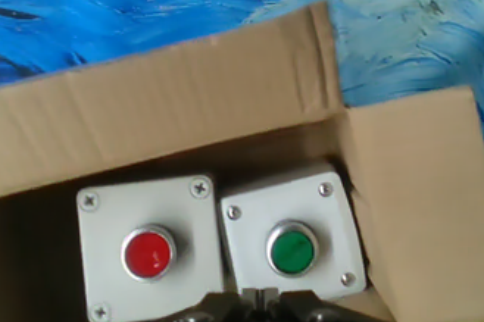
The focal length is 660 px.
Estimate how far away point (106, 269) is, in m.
0.360
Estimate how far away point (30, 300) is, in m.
0.421
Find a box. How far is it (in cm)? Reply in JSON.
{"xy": [122, 111], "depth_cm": 29.1}
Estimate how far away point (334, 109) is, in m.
0.310
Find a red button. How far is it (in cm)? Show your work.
Pixel: (147, 255)
Opposite edges: (124, 255), (172, 255)
Size in the image = 172 - 124 = 48 px
True size ≈ 2.5 cm
Distance = focal length × true size / size in the image = 660 × 2.5 / 48 = 34.4 cm
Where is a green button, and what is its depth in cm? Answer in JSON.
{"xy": [292, 249], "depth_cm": 35.9}
